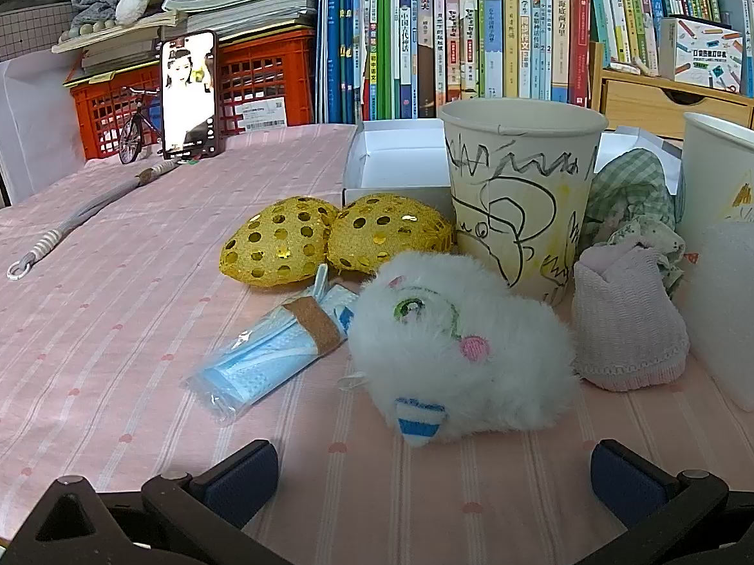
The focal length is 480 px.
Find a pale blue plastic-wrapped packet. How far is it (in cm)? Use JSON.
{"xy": [277, 347], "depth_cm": 17.8}
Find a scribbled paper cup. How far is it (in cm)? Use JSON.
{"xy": [521, 159], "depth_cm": 17.2}
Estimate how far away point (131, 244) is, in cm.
29.6
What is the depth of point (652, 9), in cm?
52.8
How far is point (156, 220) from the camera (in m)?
0.329
